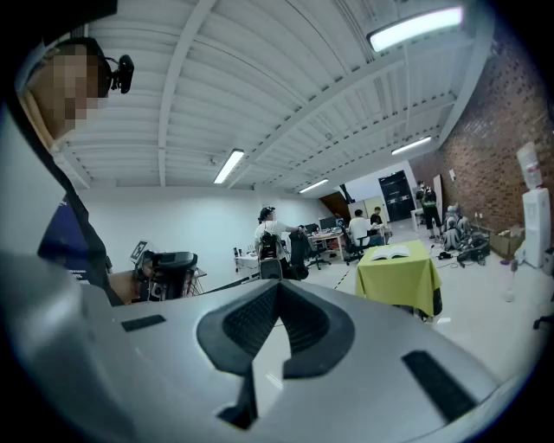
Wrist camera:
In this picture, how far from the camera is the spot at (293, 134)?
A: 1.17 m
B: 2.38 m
B

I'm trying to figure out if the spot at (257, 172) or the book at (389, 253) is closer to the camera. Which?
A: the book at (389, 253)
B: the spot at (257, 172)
A

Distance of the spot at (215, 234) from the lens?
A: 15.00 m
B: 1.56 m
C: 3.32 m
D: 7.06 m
C

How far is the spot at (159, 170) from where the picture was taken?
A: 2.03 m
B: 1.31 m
A

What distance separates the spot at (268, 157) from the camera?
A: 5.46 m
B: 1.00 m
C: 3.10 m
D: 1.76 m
C

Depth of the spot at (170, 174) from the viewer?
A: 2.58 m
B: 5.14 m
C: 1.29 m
A

